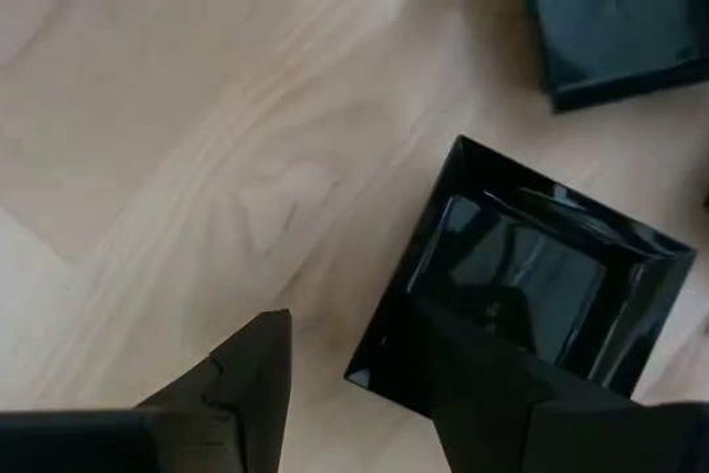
If the glossy black mini plate seen at (528, 262) were pushed directly away from the centre of the photo, which way would it move in the image, left or right? Answer: right
Suppose the small square black plate seen at (626, 46) gets flicked horizontally so it leaves the picture as soon as possible. Does it go left or right? Answer: right
Relative to the glossy black mini plate seen at (528, 262), is the camera's pointing error a rightward one? Answer: no
